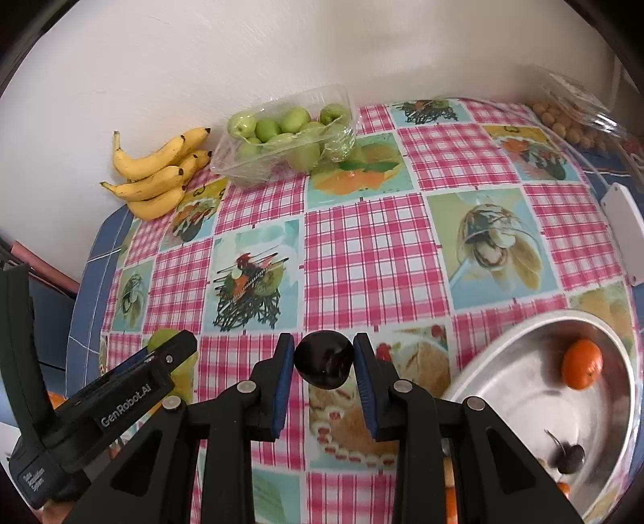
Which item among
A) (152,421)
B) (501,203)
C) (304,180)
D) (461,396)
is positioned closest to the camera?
(152,421)

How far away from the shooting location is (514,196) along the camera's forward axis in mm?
187

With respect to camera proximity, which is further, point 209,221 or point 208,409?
point 209,221

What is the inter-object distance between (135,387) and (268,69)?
392mm

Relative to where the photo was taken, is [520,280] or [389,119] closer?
[520,280]

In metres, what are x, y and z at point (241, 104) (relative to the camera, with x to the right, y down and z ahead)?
(-0.126, -0.273, 0.307)

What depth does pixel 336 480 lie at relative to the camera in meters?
0.15

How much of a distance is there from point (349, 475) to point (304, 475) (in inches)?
1.50

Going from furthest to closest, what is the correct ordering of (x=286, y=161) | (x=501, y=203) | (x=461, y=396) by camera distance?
(x=286, y=161), (x=501, y=203), (x=461, y=396)

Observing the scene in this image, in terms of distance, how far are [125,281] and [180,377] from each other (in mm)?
239

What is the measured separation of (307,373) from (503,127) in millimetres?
378

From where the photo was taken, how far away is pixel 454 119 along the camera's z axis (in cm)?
25.1

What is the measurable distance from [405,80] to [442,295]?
31.5 cm

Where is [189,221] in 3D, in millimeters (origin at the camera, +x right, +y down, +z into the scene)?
(-194, -81, 322)

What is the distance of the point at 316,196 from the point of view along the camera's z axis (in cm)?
25.9

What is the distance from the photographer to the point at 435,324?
0.576ft

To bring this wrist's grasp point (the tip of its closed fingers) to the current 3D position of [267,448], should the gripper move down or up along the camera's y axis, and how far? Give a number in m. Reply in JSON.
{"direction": "down", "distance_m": 0.112}

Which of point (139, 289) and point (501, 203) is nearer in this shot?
point (501, 203)

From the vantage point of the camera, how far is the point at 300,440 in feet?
0.56

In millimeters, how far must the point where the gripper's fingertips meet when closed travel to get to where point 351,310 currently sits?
77

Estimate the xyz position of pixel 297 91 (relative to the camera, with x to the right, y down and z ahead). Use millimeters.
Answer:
(-35, -277, 292)

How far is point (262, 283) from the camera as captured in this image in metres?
0.24

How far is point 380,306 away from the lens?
0.641 ft

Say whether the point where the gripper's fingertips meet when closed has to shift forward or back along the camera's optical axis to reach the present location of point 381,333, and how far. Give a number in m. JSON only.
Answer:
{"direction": "forward", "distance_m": 0.057}

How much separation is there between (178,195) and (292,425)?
0.37 meters

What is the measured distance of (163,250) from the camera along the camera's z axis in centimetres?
31.8

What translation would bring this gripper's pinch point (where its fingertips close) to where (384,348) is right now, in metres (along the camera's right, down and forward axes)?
(0.048, 0.019, 0.052)
